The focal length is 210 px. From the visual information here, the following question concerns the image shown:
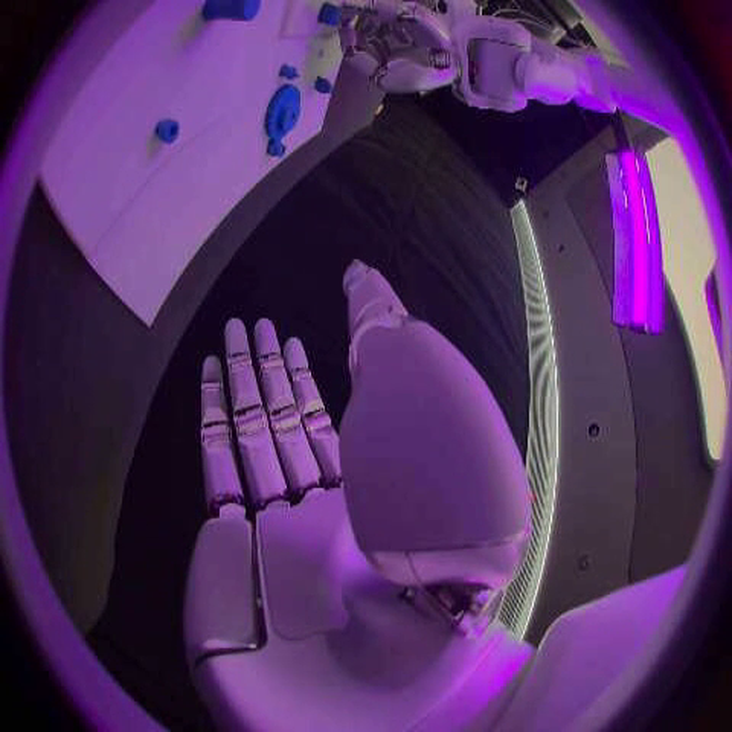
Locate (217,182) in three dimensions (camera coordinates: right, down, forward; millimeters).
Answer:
(-153, -158, 156)

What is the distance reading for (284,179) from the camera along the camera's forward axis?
12.18 inches

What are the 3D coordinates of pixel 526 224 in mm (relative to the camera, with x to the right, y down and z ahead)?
(1917, -1294, 1684)

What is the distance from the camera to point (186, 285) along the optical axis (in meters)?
0.20

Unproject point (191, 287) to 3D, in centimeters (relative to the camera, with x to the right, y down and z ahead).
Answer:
(-22.8, -8.5, 21.7)

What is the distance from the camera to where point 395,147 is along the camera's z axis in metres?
0.98

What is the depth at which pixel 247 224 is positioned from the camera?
0.28m

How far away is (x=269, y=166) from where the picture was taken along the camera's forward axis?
0.754 ft

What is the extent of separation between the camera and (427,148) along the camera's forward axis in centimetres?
119.9

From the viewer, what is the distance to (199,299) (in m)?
0.25

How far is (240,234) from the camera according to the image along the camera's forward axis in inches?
10.91

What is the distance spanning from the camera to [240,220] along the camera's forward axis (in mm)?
256
